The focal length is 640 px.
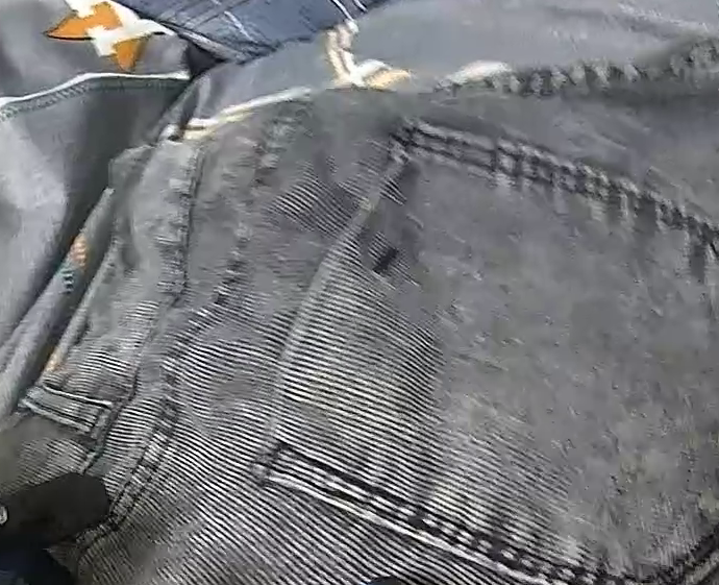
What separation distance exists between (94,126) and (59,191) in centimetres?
4.9

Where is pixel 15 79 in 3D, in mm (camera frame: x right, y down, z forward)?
(-199, -141, 342)

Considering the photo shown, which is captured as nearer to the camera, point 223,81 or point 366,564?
point 366,564

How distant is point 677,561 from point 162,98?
37.8 centimetres

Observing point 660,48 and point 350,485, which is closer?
point 350,485

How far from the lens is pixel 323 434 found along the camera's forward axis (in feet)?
0.515

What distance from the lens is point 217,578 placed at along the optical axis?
0.464ft

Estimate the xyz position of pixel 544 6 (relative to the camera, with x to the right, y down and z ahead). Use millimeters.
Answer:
(94, -136, 277)

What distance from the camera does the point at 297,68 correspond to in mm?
341

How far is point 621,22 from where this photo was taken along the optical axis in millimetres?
247

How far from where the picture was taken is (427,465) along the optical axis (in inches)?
5.68

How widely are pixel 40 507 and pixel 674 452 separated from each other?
6.08 inches

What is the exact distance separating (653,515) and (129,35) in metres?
0.408

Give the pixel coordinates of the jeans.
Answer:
[567, 366]

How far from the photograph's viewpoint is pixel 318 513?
14.5cm

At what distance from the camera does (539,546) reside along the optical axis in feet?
0.414

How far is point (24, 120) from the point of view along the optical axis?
0.325m

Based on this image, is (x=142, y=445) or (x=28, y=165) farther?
(x=28, y=165)
